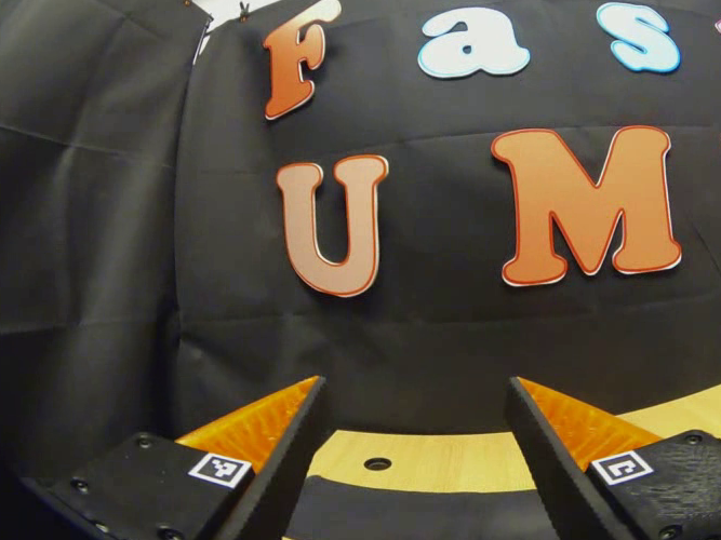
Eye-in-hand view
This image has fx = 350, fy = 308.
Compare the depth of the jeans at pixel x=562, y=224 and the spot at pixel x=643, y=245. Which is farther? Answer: I can't find the jeans in this picture.
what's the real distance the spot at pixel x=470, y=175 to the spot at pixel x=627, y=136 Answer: Around 30.9 centimeters.
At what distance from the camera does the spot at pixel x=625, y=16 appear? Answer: 36.5 centimeters, roughly.
